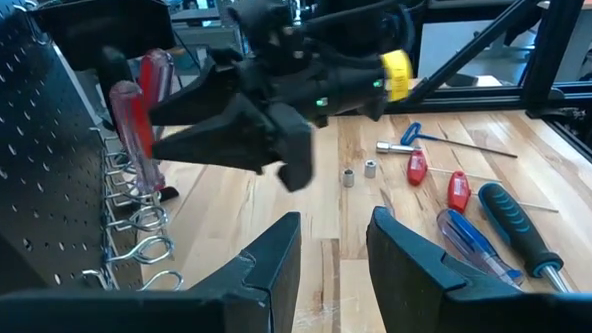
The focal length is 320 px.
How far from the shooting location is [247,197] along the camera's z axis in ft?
1.508

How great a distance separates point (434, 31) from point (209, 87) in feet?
3.400

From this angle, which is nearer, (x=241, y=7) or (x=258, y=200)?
(x=241, y=7)

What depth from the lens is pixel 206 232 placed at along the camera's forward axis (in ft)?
1.348

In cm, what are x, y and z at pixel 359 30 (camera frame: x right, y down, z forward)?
(5.0, -10.7, 25.6)

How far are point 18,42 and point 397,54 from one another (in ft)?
0.946

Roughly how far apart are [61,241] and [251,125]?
13.0cm

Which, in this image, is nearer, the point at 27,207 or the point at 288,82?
the point at 27,207

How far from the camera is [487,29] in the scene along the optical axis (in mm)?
528

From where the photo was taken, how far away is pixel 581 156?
0.461 meters

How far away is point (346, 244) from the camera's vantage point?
37.1 cm

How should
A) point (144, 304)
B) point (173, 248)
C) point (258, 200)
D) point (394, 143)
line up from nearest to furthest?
point (144, 304) < point (173, 248) < point (258, 200) < point (394, 143)

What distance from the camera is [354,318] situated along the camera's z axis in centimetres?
29.7

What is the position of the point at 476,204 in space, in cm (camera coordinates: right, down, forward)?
(22.9, 4.8, 40.1)

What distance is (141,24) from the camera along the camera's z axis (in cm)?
29.4

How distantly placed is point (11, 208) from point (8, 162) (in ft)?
0.091

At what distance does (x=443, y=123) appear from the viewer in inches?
22.79

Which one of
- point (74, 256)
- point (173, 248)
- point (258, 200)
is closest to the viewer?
point (74, 256)

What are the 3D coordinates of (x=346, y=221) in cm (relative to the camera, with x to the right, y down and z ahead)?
(6.3, 6.9, 40.1)

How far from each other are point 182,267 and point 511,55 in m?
3.600

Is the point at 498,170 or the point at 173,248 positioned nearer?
the point at 173,248

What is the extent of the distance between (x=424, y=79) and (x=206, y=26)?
182.1 cm

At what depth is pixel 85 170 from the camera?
0.275m
